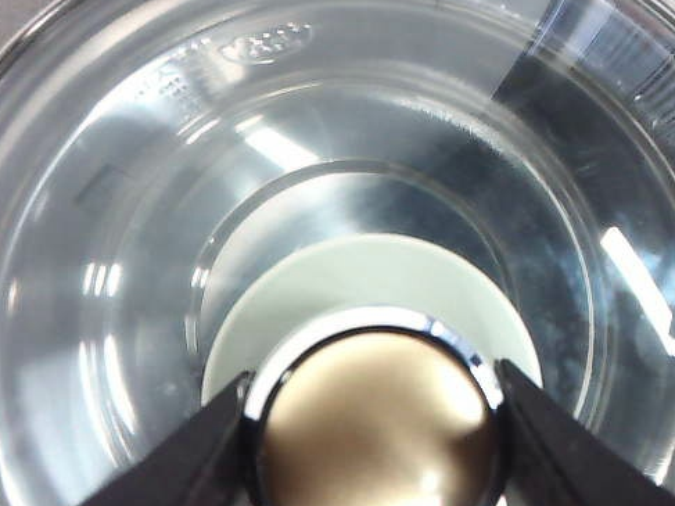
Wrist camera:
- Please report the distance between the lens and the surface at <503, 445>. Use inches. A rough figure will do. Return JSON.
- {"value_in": 4}
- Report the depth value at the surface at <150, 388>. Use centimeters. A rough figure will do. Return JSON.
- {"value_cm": 25}
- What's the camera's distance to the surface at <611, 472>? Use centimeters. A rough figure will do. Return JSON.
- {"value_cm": 9}
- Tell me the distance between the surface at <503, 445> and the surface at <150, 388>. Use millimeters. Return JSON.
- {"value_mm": 177}
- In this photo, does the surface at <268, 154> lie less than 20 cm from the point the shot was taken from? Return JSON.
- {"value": false}
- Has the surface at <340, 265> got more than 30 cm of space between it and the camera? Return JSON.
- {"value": false}
